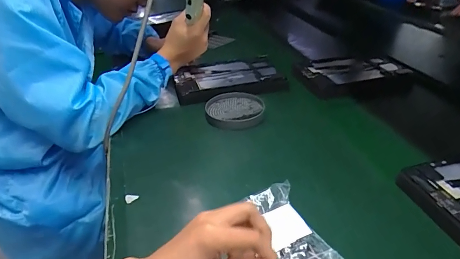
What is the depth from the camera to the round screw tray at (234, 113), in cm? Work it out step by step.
Edge pixels: (204, 109), (265, 109)
Actual size parallel to the image plane ≈ 12.3 cm
Apparent size = 265 − 204 = 61 px
Focal length ≈ 340 px
Depth = focal length × actual size ÷ apparent size = 340 × 12.3 ÷ 61 = 68.6 cm
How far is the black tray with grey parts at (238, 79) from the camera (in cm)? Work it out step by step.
Edge pixels: (176, 93), (286, 77)
Actual size parallel to the image plane ≈ 26.2 cm
Apparent size = √((286 − 176)² + (93 − 77)²) = 111 px
Depth = focal length × actual size ÷ apparent size = 340 × 26.2 ÷ 111 = 80.3 cm
